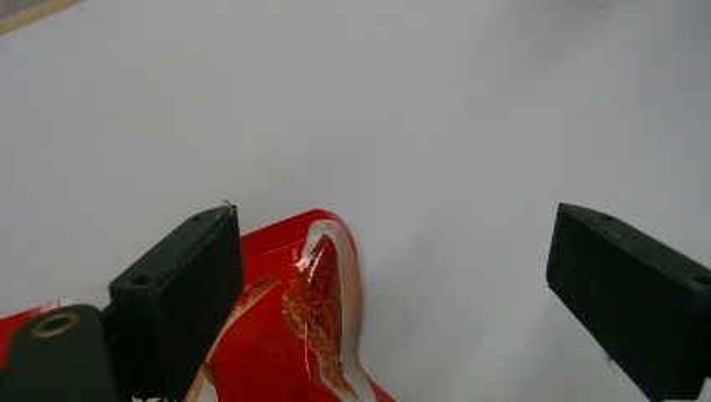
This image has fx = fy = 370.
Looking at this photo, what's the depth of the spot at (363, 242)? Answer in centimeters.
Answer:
16.4 centimeters
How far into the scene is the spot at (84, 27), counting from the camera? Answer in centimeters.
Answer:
28.9 centimeters
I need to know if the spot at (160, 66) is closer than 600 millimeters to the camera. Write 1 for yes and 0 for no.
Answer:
1
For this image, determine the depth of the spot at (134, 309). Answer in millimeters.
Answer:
61 millimeters
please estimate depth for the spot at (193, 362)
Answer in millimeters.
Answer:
73 millimeters
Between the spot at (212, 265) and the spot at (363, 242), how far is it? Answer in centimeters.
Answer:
9.1 centimeters
